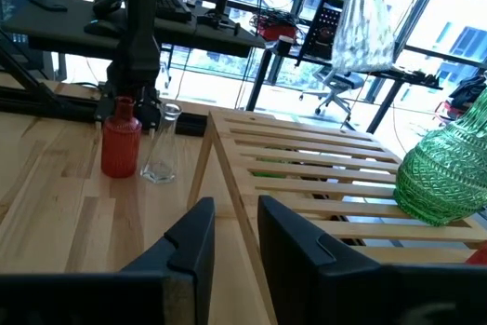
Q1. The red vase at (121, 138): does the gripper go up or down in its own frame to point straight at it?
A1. down

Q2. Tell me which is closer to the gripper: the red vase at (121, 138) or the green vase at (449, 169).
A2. green vase

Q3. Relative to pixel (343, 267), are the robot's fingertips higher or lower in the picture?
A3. higher

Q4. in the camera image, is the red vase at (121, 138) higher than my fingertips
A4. yes

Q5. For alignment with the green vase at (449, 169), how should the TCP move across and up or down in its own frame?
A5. 7.6 inches right, then 1.7 inches down

